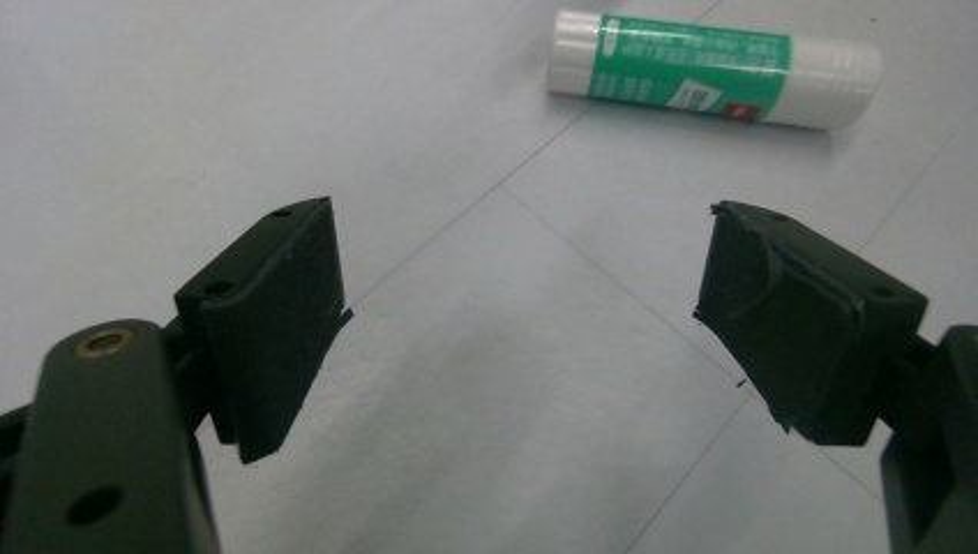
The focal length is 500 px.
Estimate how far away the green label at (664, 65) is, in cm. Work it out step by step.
True size ≈ 5.6 cm
Edges: (595, 58), (785, 79)
Apparent size = √((785 - 595)² + (79 - 58)²) = 191 px
Depth = focal length · true size / apparent size = 500 · 5.6 / 191 = 14.7 cm
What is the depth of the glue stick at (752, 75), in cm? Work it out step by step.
True size ≈ 9.5 cm
Edges: (552, 54), (875, 89)
Apparent size = √((875 - 552)² + (89 - 54)²) = 325 px
Depth = focal length · true size / apparent size = 500 · 9.5 / 325 = 14.6 cm
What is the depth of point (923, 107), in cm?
16.7
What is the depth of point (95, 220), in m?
0.155
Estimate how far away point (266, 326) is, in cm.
7.6
